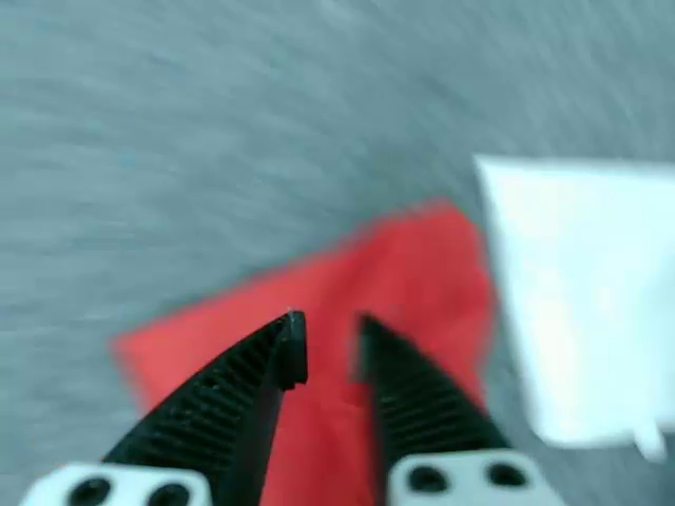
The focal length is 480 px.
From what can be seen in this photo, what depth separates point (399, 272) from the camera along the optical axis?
251mm

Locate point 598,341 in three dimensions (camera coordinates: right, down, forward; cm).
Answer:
(13.6, 4.7, 24.0)

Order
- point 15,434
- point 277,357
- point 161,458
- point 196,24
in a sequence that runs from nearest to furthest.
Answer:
point 161,458
point 277,357
point 15,434
point 196,24

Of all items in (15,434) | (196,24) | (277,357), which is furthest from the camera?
(196,24)

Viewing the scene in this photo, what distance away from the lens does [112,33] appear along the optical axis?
0.779 feet

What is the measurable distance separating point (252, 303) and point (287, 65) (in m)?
0.126

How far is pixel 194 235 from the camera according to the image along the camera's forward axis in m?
0.234

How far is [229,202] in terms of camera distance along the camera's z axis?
23.9cm

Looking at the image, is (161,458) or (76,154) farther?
(76,154)

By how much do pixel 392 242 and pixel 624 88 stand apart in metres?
0.187

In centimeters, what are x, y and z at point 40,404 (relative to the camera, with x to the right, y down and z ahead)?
(-12.5, 6.9, 21.2)

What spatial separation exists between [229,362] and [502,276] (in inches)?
7.23

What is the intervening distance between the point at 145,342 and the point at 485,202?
0.191 m

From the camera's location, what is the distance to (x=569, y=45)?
29.6 cm

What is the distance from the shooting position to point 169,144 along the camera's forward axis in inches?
9.33

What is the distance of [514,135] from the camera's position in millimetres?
278

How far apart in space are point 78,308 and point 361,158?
0.512 feet

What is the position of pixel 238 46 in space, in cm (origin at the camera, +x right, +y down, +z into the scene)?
(-4.4, -10.4, 25.0)

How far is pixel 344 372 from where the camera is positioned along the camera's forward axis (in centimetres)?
23.7

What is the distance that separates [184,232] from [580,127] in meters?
0.238

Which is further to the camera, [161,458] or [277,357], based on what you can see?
[277,357]

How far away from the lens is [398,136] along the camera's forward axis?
26.3 cm

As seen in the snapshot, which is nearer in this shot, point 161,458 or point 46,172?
point 161,458
